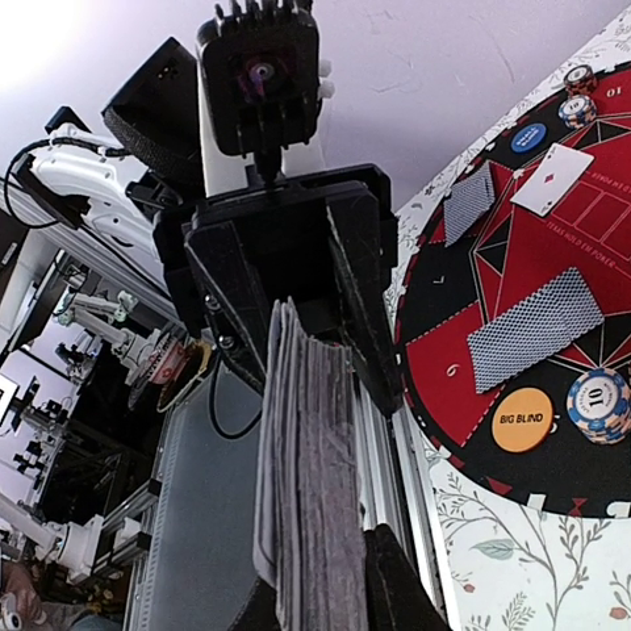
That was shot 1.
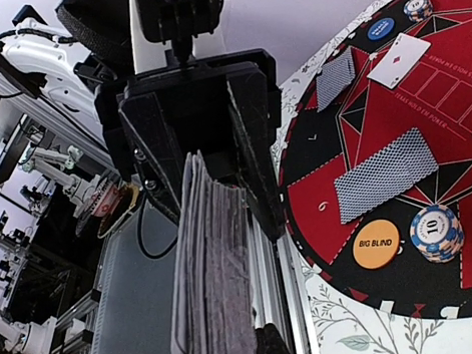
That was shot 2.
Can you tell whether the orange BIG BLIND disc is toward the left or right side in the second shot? right
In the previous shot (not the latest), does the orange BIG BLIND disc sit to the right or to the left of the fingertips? right
